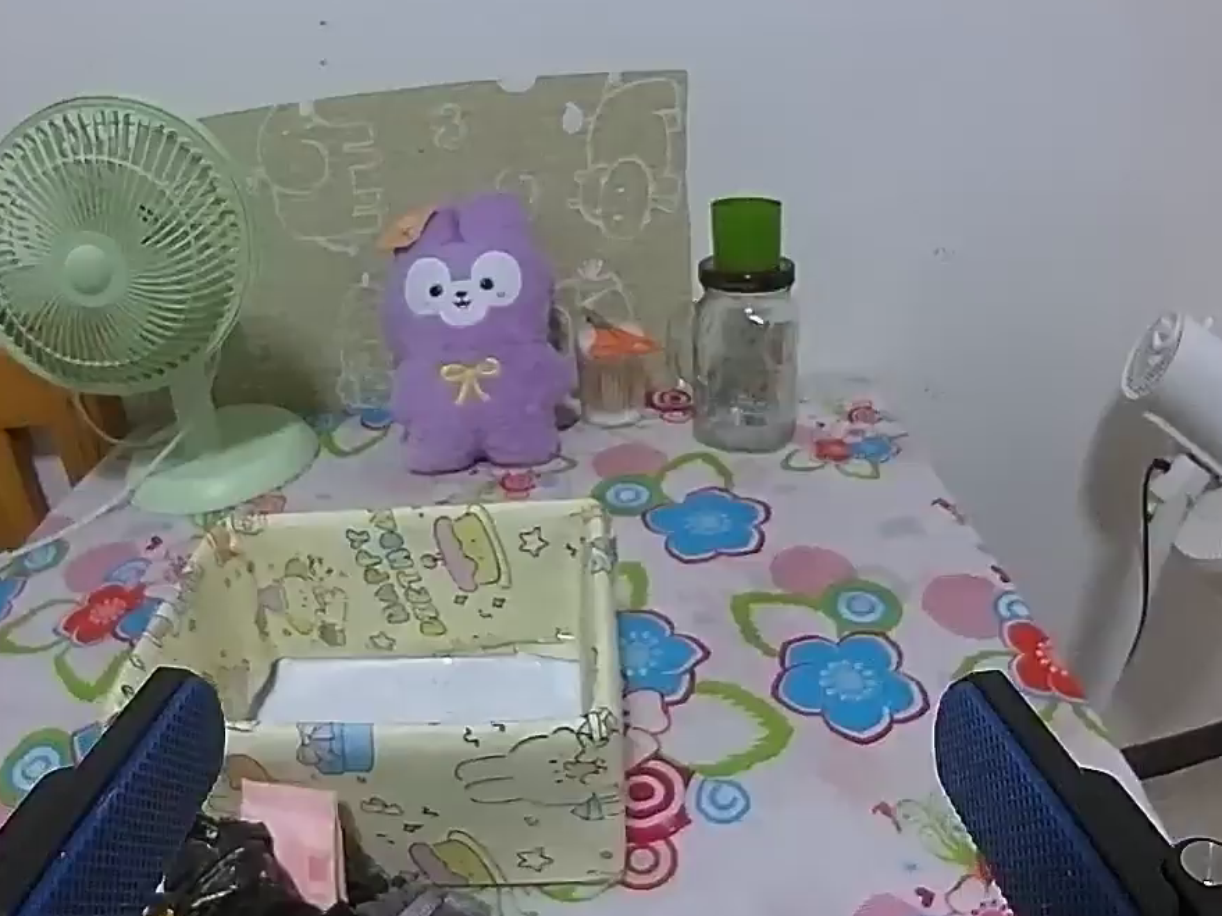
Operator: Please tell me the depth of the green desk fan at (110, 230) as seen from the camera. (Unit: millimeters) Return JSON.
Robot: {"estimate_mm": 483}
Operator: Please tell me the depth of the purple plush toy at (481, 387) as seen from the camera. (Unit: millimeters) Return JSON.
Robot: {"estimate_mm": 625}
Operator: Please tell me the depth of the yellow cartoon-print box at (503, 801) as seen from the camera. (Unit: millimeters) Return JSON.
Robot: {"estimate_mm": 282}
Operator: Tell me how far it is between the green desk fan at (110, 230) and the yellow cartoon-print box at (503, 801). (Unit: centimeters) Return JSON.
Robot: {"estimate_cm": 43.0}
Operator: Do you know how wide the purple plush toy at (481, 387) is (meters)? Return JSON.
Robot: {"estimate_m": 0.125}
